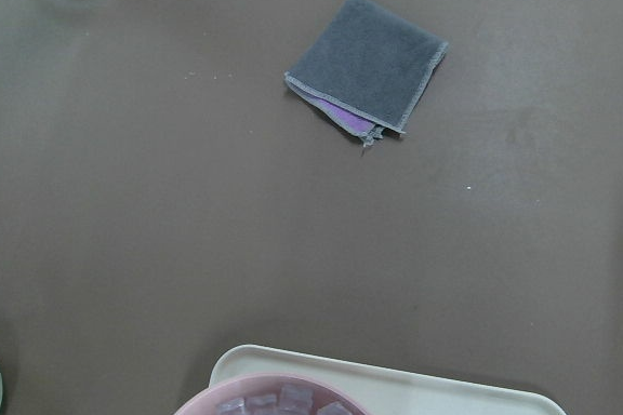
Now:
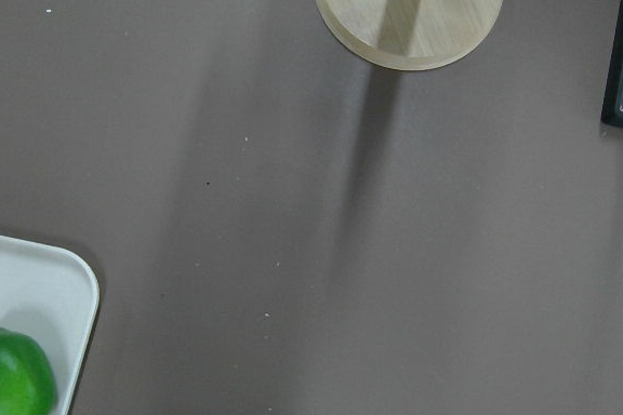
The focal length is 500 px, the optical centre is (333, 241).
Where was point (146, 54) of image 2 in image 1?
[558, 216]
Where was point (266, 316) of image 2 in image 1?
out of view
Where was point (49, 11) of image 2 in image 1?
[469, 188]
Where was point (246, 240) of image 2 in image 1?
out of view
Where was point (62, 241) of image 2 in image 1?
[521, 384]
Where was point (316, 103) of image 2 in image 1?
out of view
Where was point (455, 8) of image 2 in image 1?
out of view
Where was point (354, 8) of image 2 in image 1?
out of view
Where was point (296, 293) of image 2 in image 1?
out of view
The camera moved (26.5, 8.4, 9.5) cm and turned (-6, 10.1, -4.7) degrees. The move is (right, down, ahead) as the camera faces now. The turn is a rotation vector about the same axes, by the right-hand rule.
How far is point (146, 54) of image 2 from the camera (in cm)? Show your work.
In image 1: (558, 216)
Lens distortion: small
Corrected for the turn = (558, 216) rotated by (6, -10.1, 4.7) degrees = (464, 180)
Shift in x = 464 - 146 = 318 px
Pixels from centre = 464 - 333 = 131 px
Depth = (focal length · move right - pixels from centre · move ahead) / shift = (500 · 26.5 - 131 · 9.5) / 318 = (13250 - 1244.5) / 318 = 12005.5 / 318 = 37.8 cm
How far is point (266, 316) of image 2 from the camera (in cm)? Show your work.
In image 1: out of view, so can't triangulate
Depth by eye ≈ 35.4 cm
